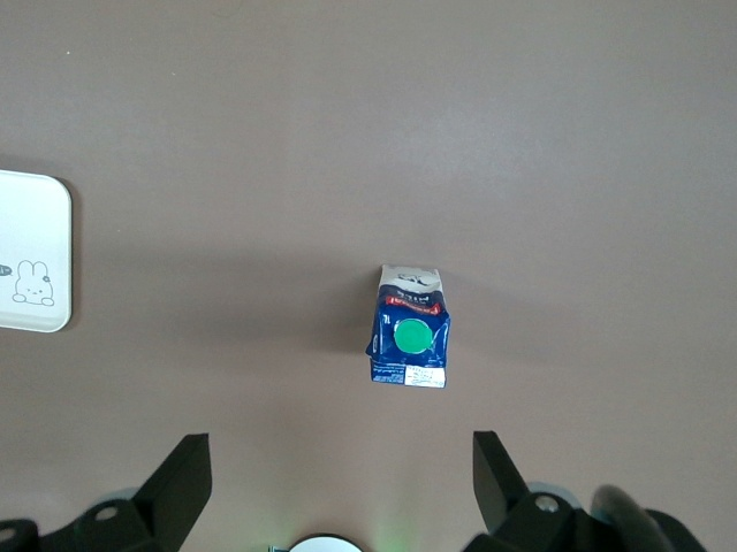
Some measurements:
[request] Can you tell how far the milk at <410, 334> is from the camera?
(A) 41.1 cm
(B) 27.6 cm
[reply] A
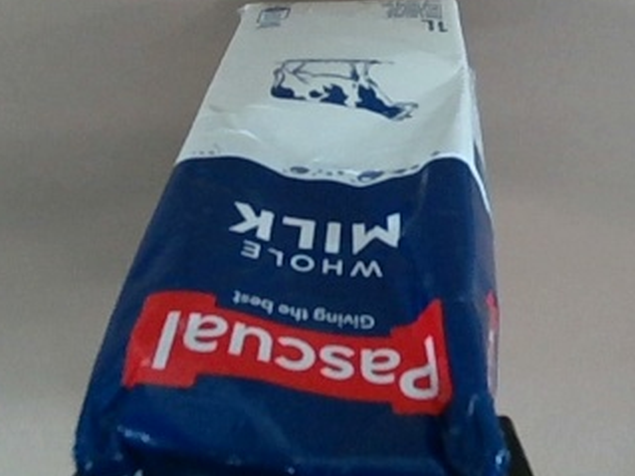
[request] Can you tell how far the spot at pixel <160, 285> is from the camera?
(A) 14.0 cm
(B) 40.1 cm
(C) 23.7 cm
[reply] A
